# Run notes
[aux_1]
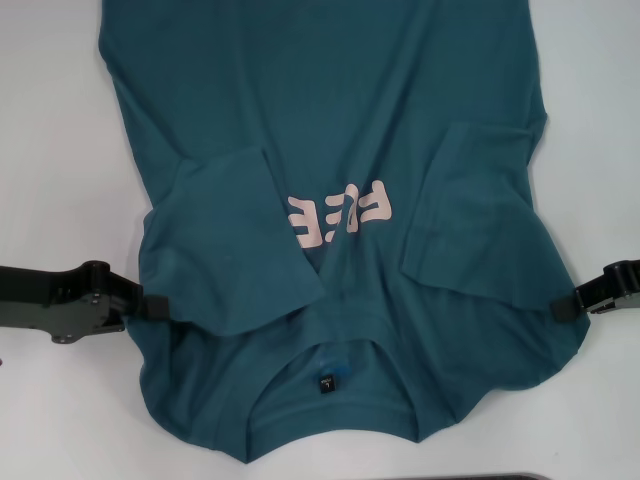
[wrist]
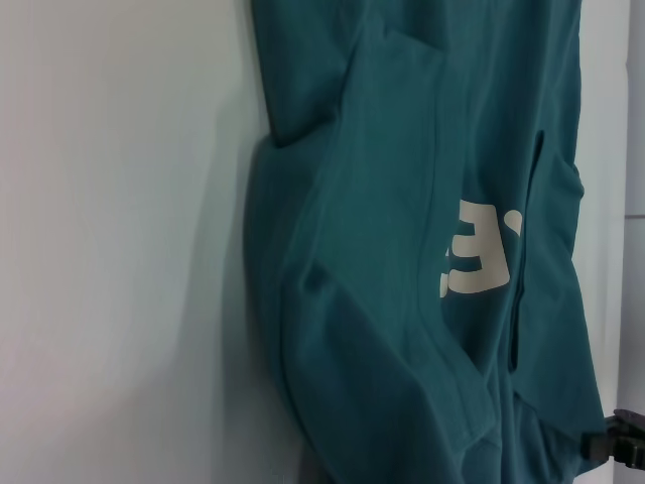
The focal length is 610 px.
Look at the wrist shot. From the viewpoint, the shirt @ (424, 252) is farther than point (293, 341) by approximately 7.7 cm.
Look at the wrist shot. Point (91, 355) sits 15.0 cm from the camera.
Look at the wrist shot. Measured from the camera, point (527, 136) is 36.6 cm away.
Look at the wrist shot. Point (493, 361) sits 31.8 cm from the camera.
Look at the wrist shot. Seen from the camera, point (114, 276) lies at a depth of 15.6 cm.
